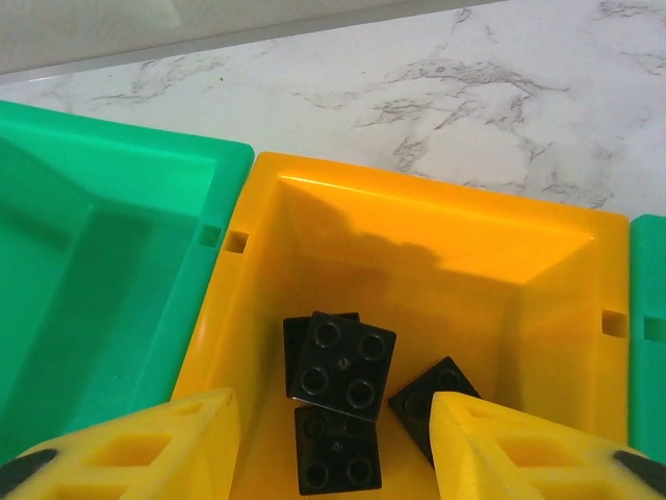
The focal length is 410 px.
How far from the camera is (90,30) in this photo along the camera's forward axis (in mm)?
255

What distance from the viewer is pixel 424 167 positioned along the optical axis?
22.1 centimetres

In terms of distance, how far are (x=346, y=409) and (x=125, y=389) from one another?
11.3 cm

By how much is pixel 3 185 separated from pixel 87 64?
0.136 meters

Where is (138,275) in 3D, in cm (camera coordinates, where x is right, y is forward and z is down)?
(-9.8, 20.6, 1.1)

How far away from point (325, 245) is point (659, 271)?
0.116m

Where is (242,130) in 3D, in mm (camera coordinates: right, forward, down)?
(-52, 235, -70)

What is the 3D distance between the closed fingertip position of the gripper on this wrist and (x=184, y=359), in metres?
0.049

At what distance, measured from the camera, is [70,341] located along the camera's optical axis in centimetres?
19.8

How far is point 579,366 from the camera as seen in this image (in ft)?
0.398

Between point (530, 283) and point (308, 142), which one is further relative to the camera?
point (308, 142)

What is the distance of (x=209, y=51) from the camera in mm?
256

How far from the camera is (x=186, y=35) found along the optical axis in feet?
0.891

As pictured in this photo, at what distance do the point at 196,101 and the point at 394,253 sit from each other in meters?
0.158

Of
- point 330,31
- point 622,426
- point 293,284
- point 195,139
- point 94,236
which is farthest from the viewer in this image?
point 330,31

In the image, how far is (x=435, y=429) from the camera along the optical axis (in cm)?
8.9

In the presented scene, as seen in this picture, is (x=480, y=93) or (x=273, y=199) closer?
(x=273, y=199)

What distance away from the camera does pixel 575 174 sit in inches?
8.45

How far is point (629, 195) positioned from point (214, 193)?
20.6 cm

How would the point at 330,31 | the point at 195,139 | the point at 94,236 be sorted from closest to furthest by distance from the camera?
the point at 195,139, the point at 94,236, the point at 330,31

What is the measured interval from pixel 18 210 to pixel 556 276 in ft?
0.718

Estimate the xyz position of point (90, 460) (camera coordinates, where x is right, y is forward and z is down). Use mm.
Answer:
(-37, 62, 32)

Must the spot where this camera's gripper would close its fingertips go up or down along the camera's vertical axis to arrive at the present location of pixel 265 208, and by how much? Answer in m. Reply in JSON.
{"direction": "up", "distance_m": 0.050}

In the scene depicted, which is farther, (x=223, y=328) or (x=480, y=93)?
(x=480, y=93)

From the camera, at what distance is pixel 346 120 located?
9.18 inches

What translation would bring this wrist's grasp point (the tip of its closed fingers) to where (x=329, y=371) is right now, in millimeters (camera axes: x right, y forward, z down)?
(-2, 51, 6)

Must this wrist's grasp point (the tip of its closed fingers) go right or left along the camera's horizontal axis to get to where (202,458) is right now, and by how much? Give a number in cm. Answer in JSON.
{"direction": "left", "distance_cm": 2.3}
